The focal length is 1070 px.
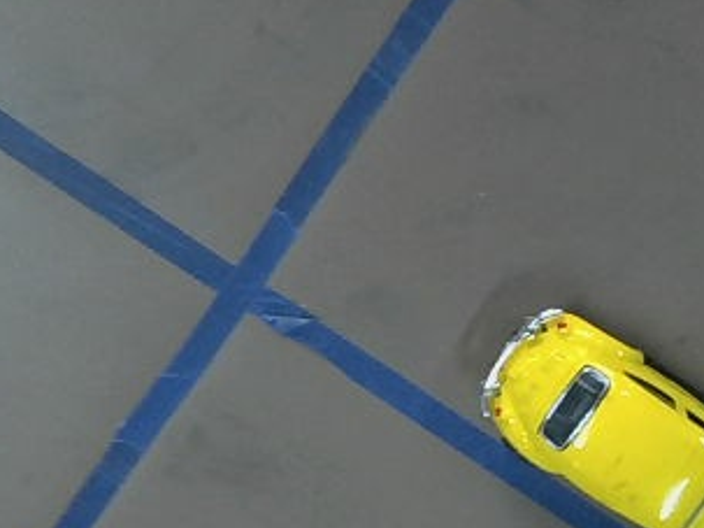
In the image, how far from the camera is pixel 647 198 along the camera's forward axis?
1.083 ft

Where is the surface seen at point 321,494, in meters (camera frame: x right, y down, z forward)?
(-0.010, 0.075, 0.351)

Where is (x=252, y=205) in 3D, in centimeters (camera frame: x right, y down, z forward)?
(-3.0, -1.7, 33.9)

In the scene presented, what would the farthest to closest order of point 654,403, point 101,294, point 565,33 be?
point 101,294 > point 565,33 > point 654,403

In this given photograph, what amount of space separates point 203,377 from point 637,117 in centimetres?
15.8

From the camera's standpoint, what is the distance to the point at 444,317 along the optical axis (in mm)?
341

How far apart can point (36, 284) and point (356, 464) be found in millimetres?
113

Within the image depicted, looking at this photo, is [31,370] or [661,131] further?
[31,370]

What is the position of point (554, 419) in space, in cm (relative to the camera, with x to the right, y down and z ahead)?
(5.9, 4.6, 31.1)

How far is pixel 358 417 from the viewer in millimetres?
347

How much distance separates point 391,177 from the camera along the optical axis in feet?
1.10

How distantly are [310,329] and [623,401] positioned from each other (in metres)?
0.10

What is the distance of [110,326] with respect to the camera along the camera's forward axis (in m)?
0.35

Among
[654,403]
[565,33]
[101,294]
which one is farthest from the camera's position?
[101,294]

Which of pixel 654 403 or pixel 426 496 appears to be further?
pixel 426 496

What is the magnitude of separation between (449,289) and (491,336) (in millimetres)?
20

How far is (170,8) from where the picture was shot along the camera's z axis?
0.33 metres

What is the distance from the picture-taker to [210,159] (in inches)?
13.30

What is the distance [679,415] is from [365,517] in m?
0.11

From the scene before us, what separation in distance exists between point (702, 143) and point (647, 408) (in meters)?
0.09

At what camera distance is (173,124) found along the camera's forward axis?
337 millimetres

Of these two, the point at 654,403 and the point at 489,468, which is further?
the point at 489,468

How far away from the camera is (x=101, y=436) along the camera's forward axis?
1.158 feet
